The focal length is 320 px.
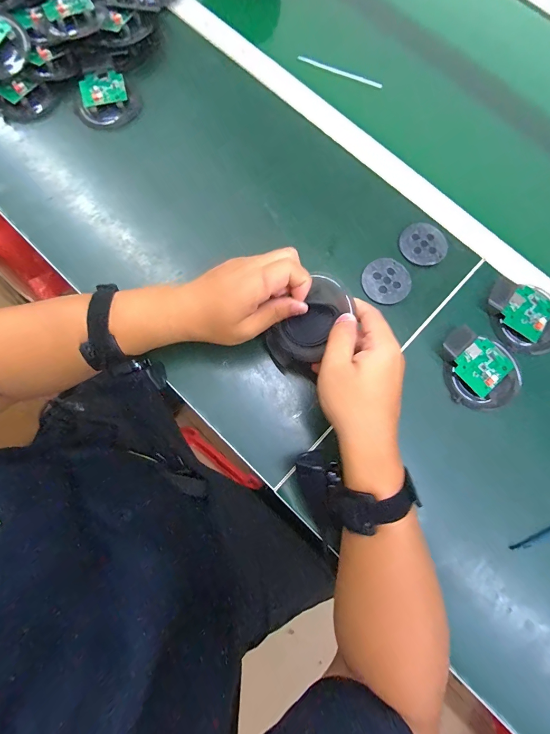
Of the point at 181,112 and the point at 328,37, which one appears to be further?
the point at 328,37

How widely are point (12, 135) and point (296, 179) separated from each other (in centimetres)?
40.6

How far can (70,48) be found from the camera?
0.447m

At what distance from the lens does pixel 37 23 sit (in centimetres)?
43.1

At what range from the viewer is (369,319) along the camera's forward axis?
296mm

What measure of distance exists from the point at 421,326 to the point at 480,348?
70 mm

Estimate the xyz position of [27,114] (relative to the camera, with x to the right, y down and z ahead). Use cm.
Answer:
(-34.9, -35.6, 45.2)

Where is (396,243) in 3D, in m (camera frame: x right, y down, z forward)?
(0.161, -0.164, 0.425)

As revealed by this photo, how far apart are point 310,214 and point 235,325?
224 millimetres

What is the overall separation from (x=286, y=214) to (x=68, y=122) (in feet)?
1.116

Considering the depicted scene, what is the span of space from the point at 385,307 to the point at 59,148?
0.498m

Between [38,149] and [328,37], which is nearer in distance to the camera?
[38,149]

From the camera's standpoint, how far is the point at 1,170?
42.9cm

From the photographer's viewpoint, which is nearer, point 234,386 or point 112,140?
point 234,386

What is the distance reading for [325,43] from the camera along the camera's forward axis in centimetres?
57.6

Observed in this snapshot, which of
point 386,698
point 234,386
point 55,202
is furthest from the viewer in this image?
point 55,202

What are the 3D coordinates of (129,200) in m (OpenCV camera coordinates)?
(-0.198, -0.225, 0.434)

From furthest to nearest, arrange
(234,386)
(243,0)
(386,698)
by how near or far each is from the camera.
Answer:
1. (243,0)
2. (234,386)
3. (386,698)

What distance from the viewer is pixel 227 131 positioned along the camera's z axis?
446 millimetres

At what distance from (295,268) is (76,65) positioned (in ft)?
1.589

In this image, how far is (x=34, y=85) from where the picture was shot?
44.7cm

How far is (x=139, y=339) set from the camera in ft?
1.078

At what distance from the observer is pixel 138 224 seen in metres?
0.427
